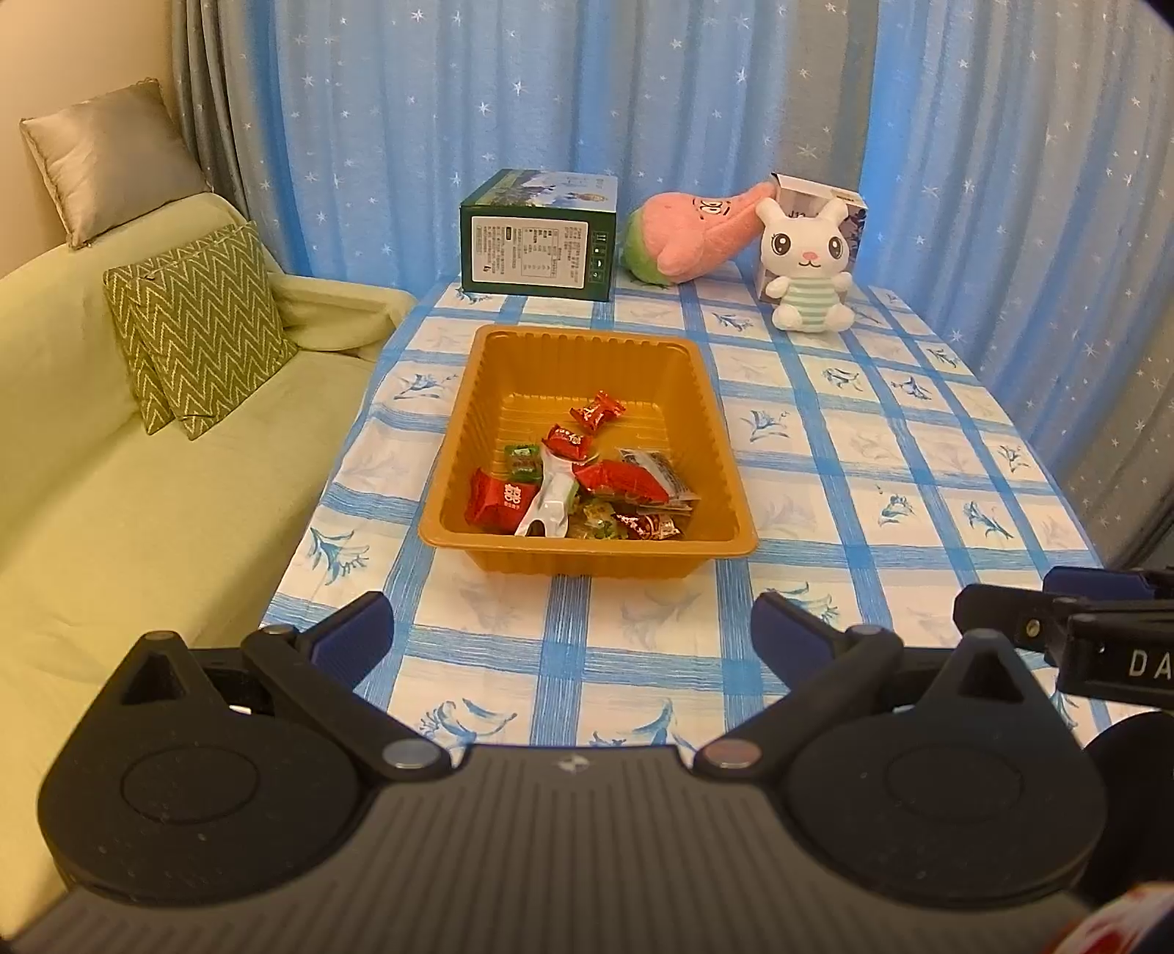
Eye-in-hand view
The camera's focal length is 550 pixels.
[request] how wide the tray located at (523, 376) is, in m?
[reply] about 0.215 metres
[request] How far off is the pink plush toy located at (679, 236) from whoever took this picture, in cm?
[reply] about 70.5 centimetres
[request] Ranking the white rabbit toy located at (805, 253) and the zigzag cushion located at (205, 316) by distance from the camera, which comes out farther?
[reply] the zigzag cushion
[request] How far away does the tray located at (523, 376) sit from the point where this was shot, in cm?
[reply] about 53.8 centimetres
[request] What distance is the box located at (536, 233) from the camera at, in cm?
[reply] about 66.5 centimetres
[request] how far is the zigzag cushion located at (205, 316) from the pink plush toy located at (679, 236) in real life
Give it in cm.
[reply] about 96.4 centimetres
